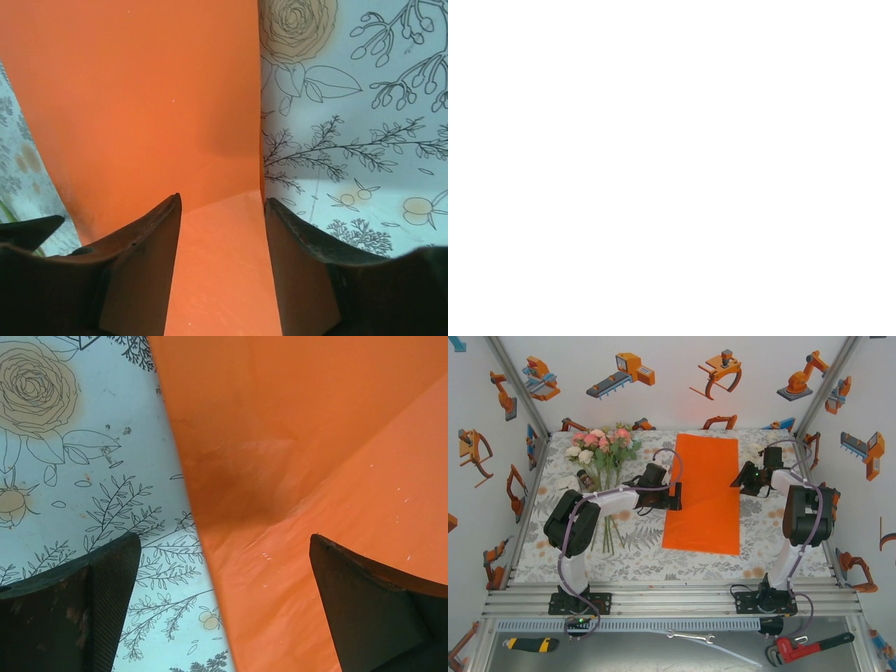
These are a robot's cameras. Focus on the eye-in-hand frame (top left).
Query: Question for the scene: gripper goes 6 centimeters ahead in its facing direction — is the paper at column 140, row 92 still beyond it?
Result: yes
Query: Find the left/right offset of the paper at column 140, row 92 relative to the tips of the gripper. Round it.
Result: left 6 centimeters
